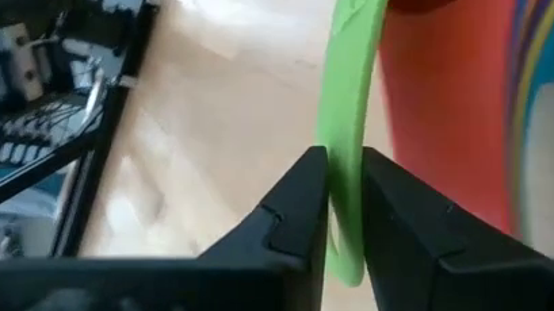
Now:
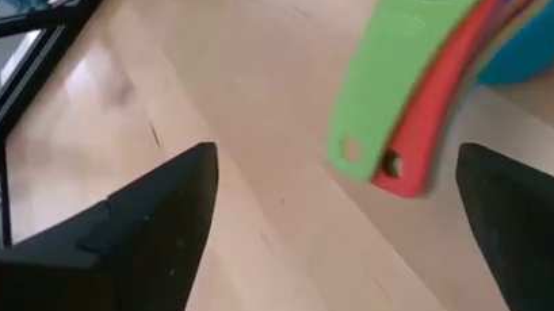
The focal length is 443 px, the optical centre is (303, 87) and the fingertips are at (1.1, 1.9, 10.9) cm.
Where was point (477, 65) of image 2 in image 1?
[528, 65]
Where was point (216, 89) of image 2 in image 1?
[240, 177]
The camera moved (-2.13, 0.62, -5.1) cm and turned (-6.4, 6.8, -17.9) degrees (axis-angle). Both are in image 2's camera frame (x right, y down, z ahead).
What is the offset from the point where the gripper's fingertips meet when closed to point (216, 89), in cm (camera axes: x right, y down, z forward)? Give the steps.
Match in image 1: (240, 177)
Lens distortion: small
With the camera's turn undone = (240, 177) rotated by (6.4, -6.8, 17.9) degrees = (170, 97)
Disparity in x = 170 - 216 = -46 px
Pixels from centre = 170 - 303 = -133 px
Depth = (focal length * move right - pixels from centre * move ahead) / disparity = (443 * (-2.13) - (-133) * (-5.1)) / (-46) = (-943.59 - 678.3) / (-46) = -1621.89 / (-46) = 35.3 cm
Right of the camera = (x - centre x) * depth / focal length = (216 - 303) * 35.3 / 443 = -6.9 cm
Down from the camera = (y - centre y) * depth / focal length = (89 - 87) * 35.3 / 443 = 0.2 cm
From the fingertips = (right, down, depth) - fingertips = (-6.9, 0.2, 35.3) - (1.1, 1.9, 10.9) = (-8.0, -1.7, 24.4) cm
Between the fingers? no
